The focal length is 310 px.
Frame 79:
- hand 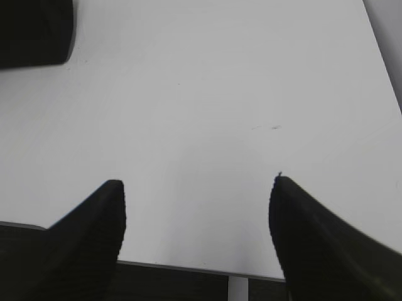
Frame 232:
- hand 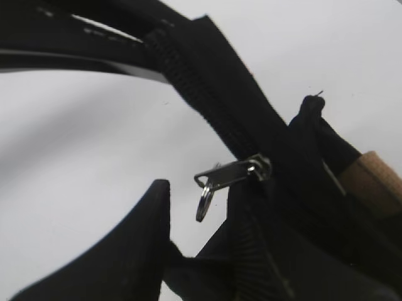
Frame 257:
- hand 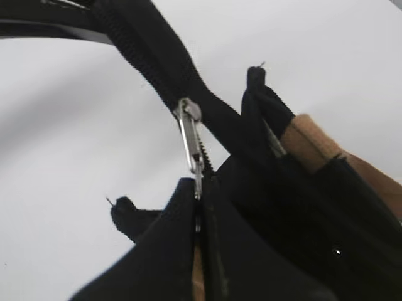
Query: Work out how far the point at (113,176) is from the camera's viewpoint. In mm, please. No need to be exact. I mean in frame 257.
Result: 361 millimetres.
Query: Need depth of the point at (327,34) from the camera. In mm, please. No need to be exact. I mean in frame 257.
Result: 402 millimetres.
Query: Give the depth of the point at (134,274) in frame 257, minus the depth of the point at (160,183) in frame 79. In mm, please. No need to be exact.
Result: -266 millimetres.
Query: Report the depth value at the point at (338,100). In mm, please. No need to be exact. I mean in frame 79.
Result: 397 millimetres.
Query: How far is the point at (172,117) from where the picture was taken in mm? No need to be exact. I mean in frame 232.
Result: 385 millimetres.
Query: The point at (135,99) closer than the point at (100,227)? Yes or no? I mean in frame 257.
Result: No.
